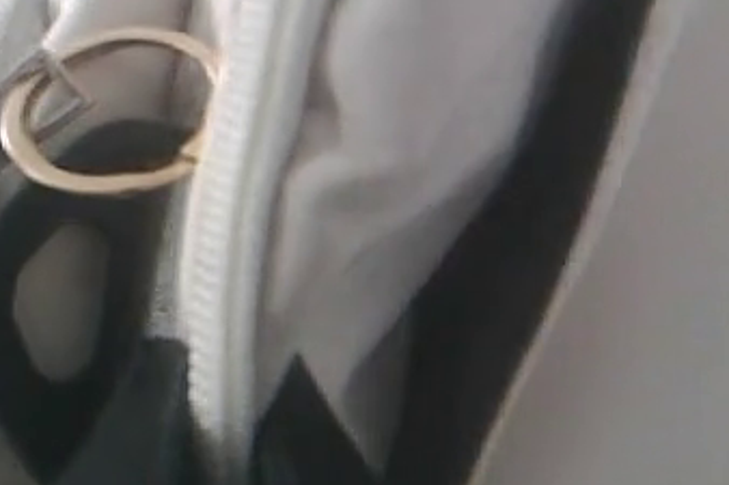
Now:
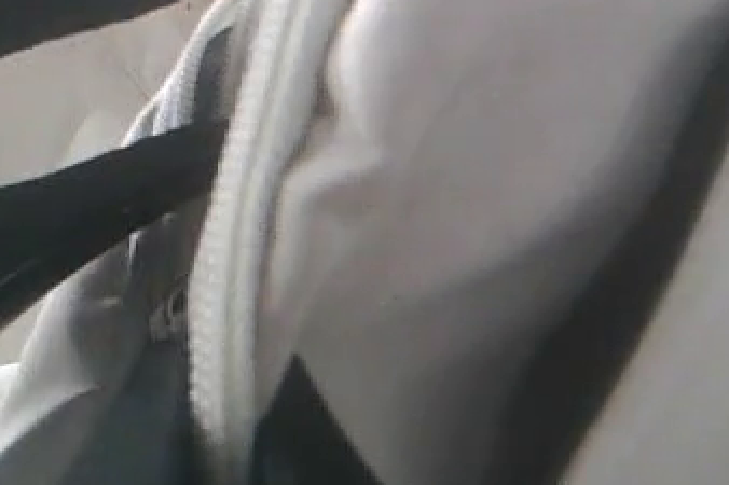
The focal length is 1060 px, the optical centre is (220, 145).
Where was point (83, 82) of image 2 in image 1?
out of view
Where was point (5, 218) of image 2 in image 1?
moved
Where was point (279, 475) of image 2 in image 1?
on the gripper
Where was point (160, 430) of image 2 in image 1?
on the gripper
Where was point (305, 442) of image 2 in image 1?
on the gripper
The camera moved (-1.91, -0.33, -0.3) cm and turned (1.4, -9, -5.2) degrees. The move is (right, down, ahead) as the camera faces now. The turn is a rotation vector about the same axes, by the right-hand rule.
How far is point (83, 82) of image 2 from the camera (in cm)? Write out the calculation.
Match in image 1: out of view, so can't triangulate
Depth ≈ 46.4 cm
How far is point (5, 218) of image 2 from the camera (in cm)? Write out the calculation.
Match in image 1: it moved, so can't triangulate
Depth ≈ 15.9 cm
